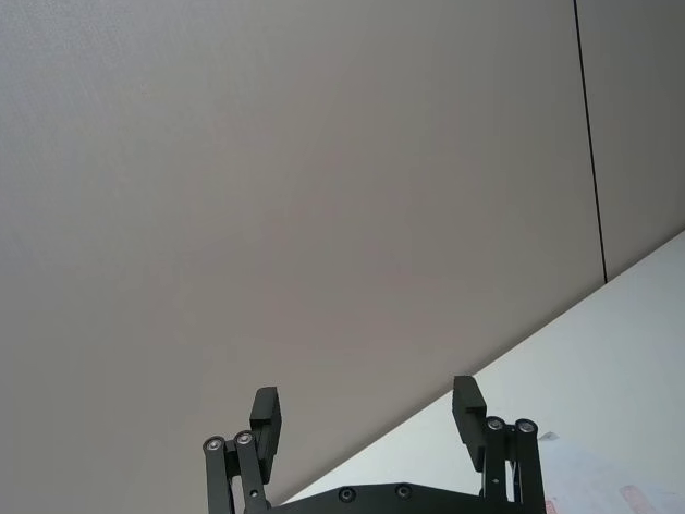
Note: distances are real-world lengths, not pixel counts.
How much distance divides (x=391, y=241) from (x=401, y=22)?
0.178m

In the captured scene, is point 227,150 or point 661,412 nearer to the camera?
point 227,150

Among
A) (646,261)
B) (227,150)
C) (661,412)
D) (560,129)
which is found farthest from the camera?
(646,261)

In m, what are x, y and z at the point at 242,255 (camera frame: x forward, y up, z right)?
(0.315, 0.001, -0.074)

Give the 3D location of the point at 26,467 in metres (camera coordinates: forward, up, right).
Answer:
(0.280, -0.140, -0.209)

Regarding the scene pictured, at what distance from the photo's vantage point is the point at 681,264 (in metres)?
0.511

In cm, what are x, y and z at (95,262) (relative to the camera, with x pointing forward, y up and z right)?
(27.0, -0.4, -15.7)

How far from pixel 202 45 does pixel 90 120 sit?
0.083 meters

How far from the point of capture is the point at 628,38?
475 millimetres

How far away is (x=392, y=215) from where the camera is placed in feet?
1.234

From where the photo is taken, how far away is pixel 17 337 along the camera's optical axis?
259 millimetres

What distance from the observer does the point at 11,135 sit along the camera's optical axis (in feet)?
0.777

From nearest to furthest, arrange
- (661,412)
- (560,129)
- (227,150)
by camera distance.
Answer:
(227,150)
(661,412)
(560,129)

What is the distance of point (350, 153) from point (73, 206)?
0.644 ft

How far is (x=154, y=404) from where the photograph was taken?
1.019 ft

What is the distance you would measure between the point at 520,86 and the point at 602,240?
244mm

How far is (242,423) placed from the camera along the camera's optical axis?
1.148 feet

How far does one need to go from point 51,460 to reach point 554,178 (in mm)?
535

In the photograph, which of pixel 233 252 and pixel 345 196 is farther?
pixel 345 196

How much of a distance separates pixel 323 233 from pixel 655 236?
0.502 m

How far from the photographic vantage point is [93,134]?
25.4 centimetres

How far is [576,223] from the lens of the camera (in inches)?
20.87

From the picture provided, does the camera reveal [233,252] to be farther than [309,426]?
No
